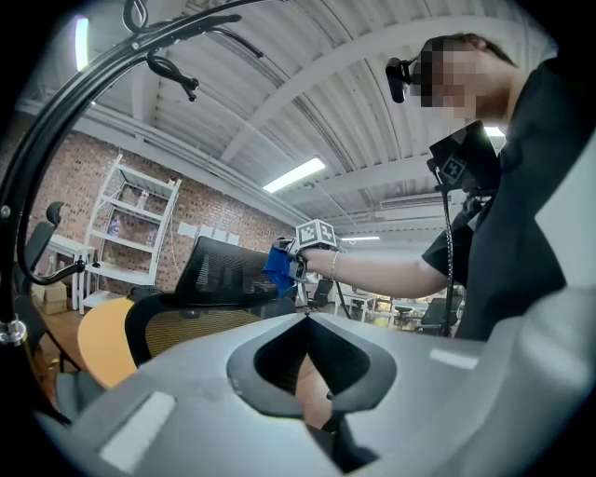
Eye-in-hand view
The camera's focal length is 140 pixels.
If you stretched a string from the spot at (192, 159) straight to the spot at (351, 228), how long would it be in feet?
Answer: 14.3 feet
I'm wondering how far the spot at (372, 143) is from the spot at (223, 188). Give it in feet.
Answer: 9.1 feet
Can you estimate how far the spot at (386, 321) is from the spot at (321, 257) in feet?
Answer: 13.9 feet
Does the spot at (192, 159) sit beyond the 3.2 feet mark from the camera?
Answer: Yes
What depth would a depth sensor at the camera report for the spot at (321, 257) in feet?
Answer: 1.1 feet
Find which of the spot at (271, 157) and the spot at (372, 143) lies farther from the camera.
Answer: The spot at (271, 157)
the spot at (386, 321) or the spot at (223, 188) nearer to camera
Answer: The spot at (223, 188)
Find the depth of the spot at (351, 228). Give it in feet.
Answer: 14.2 feet
